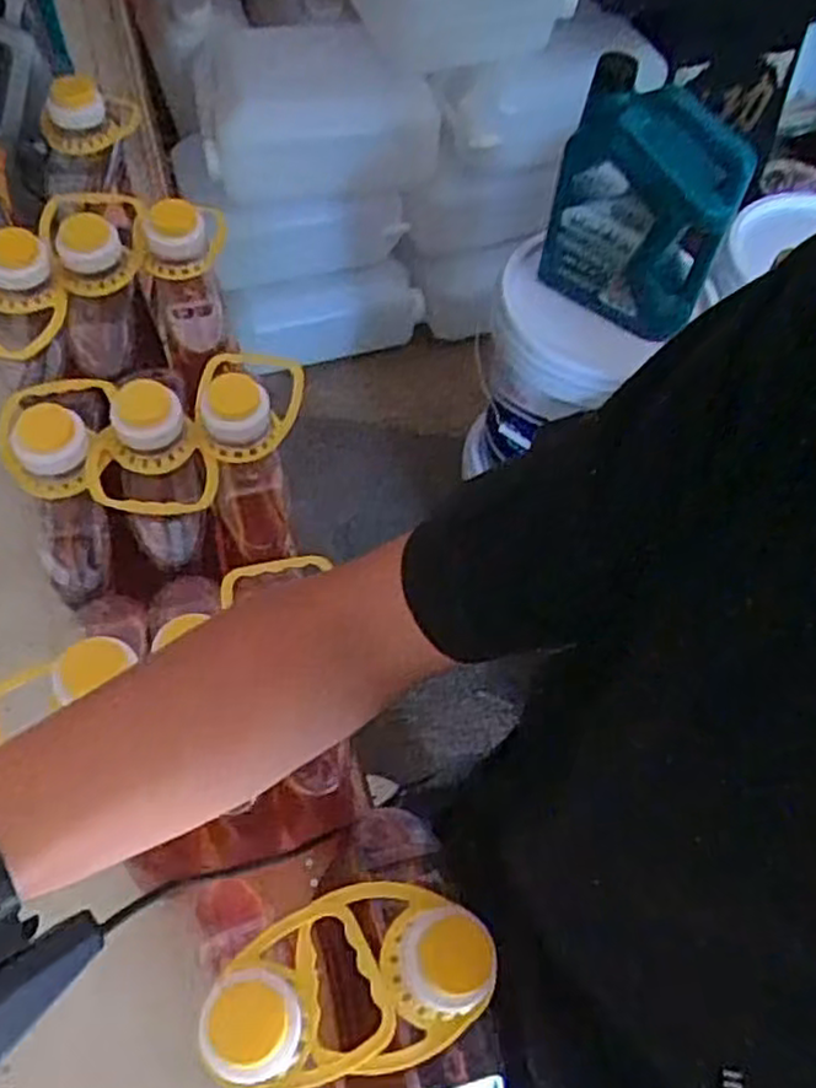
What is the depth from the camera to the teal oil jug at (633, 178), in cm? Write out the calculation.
Edges: (688, 92), (589, 311)
Actual size across the view ~ 30.8 cm
Apparent size = sqrt((688 - 589)**2 + (311 - 92)**2) = 240 px
Focal length ~ 860 px
Depth = focal length * actual size / apparent size = 860 * 30.8 / 240 = 110.4 cm
